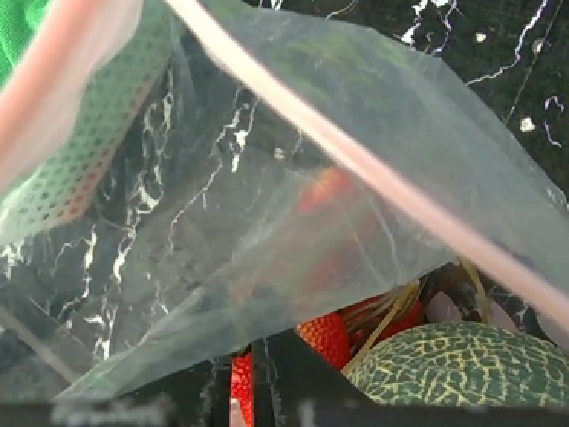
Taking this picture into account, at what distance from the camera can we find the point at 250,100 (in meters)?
0.36

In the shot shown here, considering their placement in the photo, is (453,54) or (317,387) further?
(453,54)

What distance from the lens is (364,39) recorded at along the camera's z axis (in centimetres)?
32.6

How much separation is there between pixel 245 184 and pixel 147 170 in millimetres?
77

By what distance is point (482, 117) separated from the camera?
0.29 meters

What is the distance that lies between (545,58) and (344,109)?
0.10 m

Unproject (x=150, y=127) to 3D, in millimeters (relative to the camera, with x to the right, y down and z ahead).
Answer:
(-88, -56, 390)

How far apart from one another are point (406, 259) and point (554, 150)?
85 mm

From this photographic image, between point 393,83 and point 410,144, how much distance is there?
0.113 ft

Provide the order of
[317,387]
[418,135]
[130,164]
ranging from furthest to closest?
[130,164], [418,135], [317,387]

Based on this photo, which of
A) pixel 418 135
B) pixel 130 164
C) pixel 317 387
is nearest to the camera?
pixel 317 387

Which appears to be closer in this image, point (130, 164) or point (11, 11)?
point (11, 11)

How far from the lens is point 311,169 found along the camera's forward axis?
0.34 m

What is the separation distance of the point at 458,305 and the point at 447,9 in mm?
147

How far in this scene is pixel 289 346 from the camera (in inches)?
3.97

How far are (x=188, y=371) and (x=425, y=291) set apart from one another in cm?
23.5

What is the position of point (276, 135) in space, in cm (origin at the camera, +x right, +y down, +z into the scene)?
(-0.5, -4.6, 35.5)

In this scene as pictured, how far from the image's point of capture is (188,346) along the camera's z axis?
10.0 centimetres

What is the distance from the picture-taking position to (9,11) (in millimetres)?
324

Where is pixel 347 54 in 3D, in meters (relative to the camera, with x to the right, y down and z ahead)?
(0.034, -0.086, 0.326)

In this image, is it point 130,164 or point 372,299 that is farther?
point 130,164

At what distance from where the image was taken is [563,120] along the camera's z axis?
0.902 ft

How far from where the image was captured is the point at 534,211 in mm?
278
